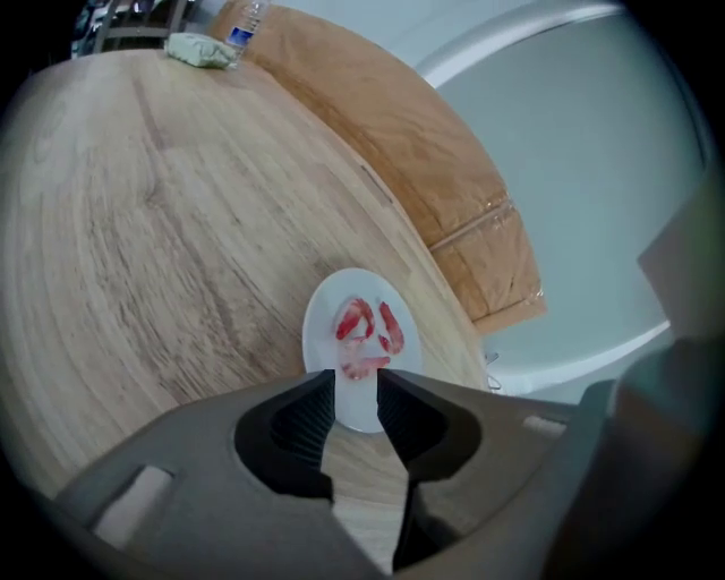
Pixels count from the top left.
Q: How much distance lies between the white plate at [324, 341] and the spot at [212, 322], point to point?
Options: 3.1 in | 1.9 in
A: 3.1 in
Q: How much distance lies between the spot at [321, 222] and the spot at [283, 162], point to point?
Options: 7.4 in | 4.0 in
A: 4.0 in
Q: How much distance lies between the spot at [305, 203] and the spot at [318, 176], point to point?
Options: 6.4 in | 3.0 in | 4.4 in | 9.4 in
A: 3.0 in
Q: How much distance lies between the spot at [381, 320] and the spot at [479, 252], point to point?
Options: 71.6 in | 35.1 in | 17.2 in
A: 17.2 in
